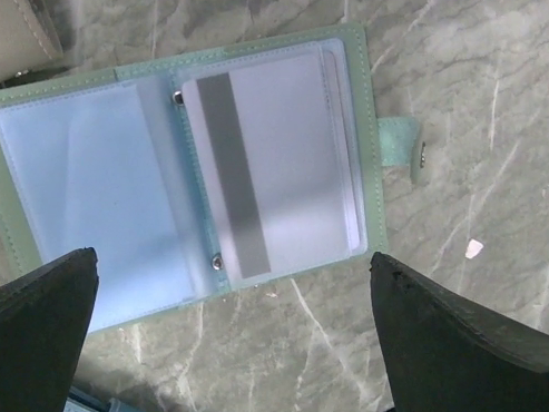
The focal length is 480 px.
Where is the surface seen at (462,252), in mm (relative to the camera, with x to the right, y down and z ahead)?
(93, 23, 242)

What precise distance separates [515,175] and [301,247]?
11.2 cm

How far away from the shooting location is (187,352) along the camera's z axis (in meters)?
0.224

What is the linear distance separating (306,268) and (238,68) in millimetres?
90

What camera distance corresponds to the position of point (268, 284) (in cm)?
22.4

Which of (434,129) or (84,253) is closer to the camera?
(84,253)

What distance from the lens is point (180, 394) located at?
229 mm

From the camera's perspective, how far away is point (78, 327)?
13.1cm

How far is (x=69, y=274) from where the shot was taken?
0.124 m

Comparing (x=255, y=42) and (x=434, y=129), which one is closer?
(x=255, y=42)

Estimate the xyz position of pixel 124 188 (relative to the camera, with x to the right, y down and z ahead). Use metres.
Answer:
(-0.059, -0.007, 0.186)

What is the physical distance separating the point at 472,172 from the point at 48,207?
187mm

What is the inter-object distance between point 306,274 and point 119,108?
0.366 feet

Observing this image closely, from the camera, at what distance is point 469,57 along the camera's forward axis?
0.215 m

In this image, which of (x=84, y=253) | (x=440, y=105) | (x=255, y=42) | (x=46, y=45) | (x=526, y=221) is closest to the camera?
(x=84, y=253)

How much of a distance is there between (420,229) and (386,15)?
9.9 centimetres

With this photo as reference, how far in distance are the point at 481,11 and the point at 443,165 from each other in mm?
68

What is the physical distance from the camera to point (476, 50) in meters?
0.215

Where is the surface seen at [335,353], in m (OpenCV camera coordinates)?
(0.030, 0.074, 0.242)

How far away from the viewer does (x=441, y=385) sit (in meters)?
0.095

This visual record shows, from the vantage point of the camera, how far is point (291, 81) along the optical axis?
189 mm

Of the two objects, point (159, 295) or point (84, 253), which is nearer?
point (84, 253)

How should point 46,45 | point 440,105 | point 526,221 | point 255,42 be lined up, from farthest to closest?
point 526,221 > point 440,105 > point 255,42 > point 46,45
